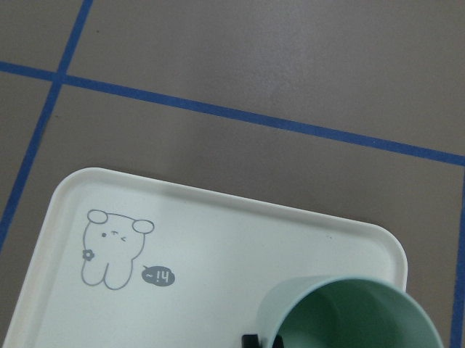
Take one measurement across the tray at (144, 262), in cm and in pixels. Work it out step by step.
True span ≈ 31.4 cm
Edges: (32, 258), (405, 258)
Span in pixels = 405 - 32 = 373 px
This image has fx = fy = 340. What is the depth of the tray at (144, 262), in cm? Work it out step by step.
Distance = focal length * true span / span in pixels = 340 * 31.4 / 373 = 28.6 cm
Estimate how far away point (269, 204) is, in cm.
29.2
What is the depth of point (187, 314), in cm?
27.2
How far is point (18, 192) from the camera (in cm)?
29.3
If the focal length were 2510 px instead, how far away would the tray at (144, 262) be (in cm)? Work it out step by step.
Distance = focal length * true span / span in pixels = 2510 * 31.4 / 373 = 211.3 cm
